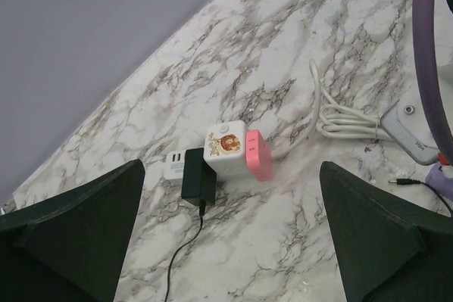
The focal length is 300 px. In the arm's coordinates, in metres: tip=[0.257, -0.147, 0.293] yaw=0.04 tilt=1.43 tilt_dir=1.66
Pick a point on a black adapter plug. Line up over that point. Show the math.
Black adapter plug: at (199, 181)
Where the gripper would land: (317, 252)
Offset right in the picture ≈ -0.133 m
Offset up in the picture ≈ 0.085 m
Picture right, in the arm's axes = (cos(yaw), sin(yaw)) = (cos(0.04), sin(0.04)) = (0.999, 0.040)
Picture up, in the arm's axes = (-sin(yaw), cos(yaw)) = (-0.040, 0.999)
Move = offset right × picture right + offset up × picture up = -0.133 × (0.999, 0.040) + 0.085 × (-0.040, 0.999) = (-0.136, 0.080) m
New position = tip + move = (0.257, -0.147) + (-0.136, 0.080) = (0.121, -0.067) m
Length of the move = √((-0.136)² + 0.080²) = 0.158 m
Lined up already (within 0.02 m)? 0.158 ≥ 0.02, so no
